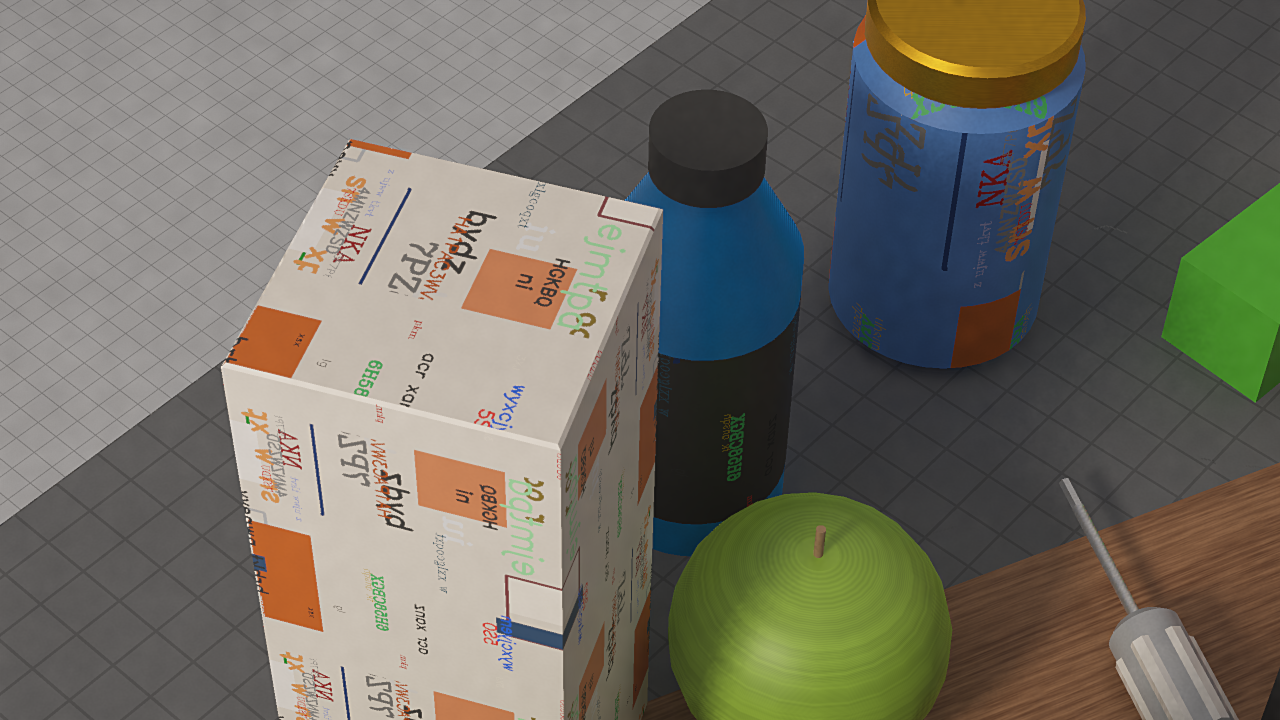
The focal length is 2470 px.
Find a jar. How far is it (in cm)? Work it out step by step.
Pixel: (953, 173)
Endpoints: (841, 166), (1061, 189)
Span in pixels = sqrt((1061 - 841)^2 + (189 - 166)^2) = 221 px
True span: about 6.4 cm
Depth = focal length * true span / span in pixels = 2470 * 6.4 / 221 = 71.5 cm
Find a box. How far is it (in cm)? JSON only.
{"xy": [453, 446], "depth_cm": 49.7}
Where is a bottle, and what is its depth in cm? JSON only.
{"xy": [719, 315], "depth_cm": 63.6}
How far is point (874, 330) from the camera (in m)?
0.750
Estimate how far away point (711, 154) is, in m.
0.617
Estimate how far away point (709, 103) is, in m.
0.629
